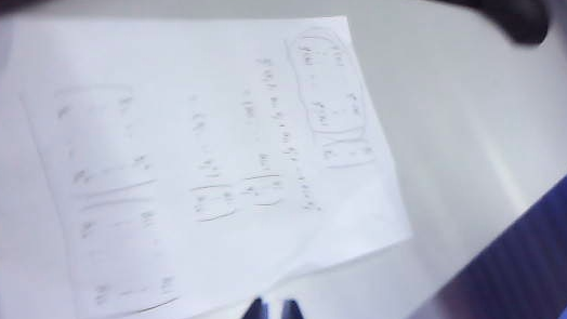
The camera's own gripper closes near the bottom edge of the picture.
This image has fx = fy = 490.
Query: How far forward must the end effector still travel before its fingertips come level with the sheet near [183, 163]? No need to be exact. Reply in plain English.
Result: Counting only the direction the gripper points, the sheet near [183, 163] is ahead of the jaw tips by 0.22 m.
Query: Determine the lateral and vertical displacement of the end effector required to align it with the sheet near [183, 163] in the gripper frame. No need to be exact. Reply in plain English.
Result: The in-plane displacement from the gripper axis to the sheet near [183, 163] amounts to 0.09 m to the left and 0.12 m down.
